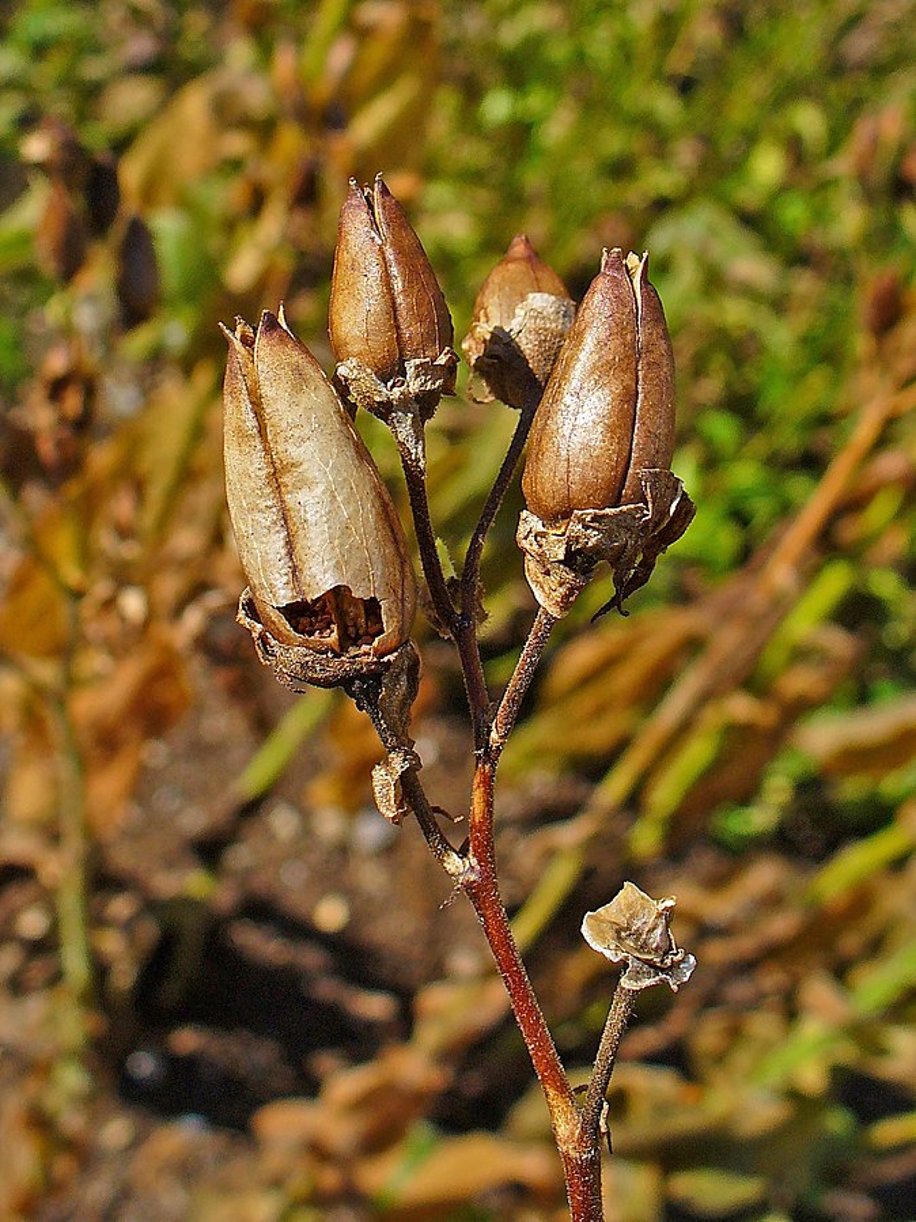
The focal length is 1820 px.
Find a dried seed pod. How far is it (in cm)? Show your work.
Position in the image: (604, 446)
Edges: (563, 615), (631, 256)
Size in pixels = √((631 − 563)² + (615 − 256)²) = 365 px
Actual size ≈ 2.0 cm
Distance = focal length × actual size ÷ size in pixels = 1820 × 2.0 ÷ 365 = 10.0 cm
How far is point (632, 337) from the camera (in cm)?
9.7
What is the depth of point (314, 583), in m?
0.098
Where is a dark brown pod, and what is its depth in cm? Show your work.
Position in the image: (587, 404)
Edges: (560, 521), (620, 252)
Size in pixels = √((620 − 560)² + (521 − 252)²) = 276 px
Actual size ≈ 1.5 cm
Distance = focal length × actual size ÷ size in pixels = 1820 × 1.5 ÷ 276 = 9.9 cm
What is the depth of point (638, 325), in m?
0.098
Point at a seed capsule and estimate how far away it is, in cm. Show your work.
Position in the image: (310, 502)
Edges: (239, 320), (373, 654)
Size in pixels = √((373 − 239)² + (654 − 320)²) = 360 px
Actual size ≈ 1.9 cm
Distance = focal length × actual size ÷ size in pixels = 1820 × 1.9 ÷ 360 = 9.6 cm
